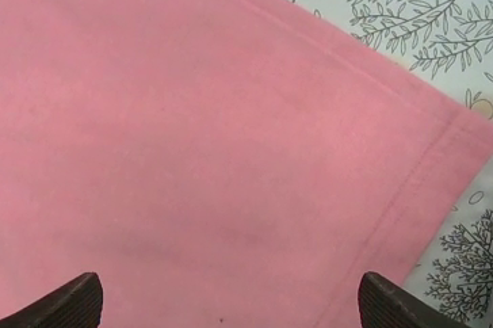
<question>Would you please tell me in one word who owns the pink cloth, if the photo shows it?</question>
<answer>Unknown</answer>
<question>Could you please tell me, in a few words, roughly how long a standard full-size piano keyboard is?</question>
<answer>About 1.2 metres</answer>
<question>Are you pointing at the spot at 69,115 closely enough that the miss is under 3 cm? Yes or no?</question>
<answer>no</answer>
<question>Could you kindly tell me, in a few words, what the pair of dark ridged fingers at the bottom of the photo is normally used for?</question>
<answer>Gripping and picking things up</answer>
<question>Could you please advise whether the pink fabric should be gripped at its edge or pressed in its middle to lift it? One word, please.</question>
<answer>Edge</answer>
